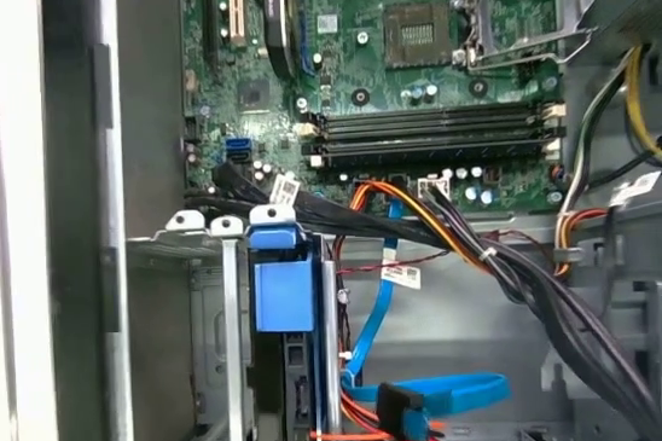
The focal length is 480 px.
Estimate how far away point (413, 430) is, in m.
0.18
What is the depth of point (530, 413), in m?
0.32
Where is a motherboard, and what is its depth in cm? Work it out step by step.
Pixel: (332, 87)
Edge pixels: (185, 99), (559, 99)
Apparent size = 559 - 185 = 374 px
Real size ≈ 24.2 cm
Distance = focal length * real size / apparent size = 480 * 24.2 / 374 = 31.1 cm
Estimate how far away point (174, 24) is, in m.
0.32
